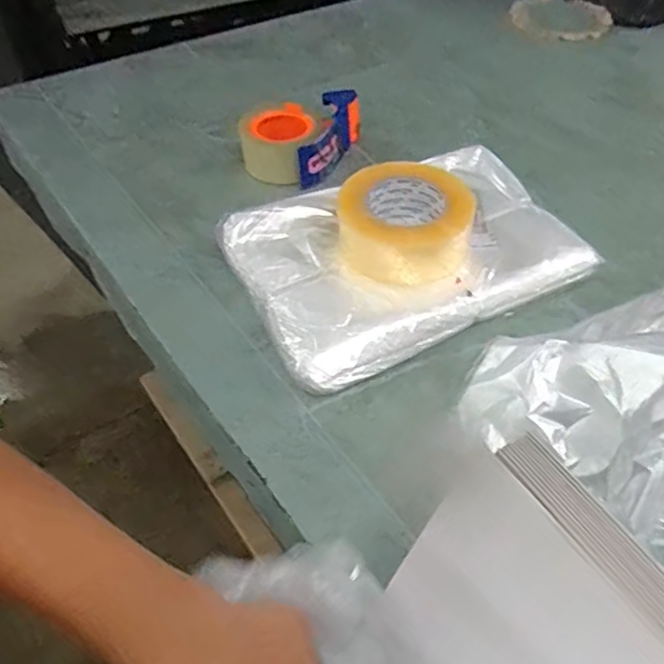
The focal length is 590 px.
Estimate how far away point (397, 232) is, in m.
0.555
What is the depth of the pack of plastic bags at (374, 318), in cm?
61.1
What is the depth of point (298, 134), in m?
0.708
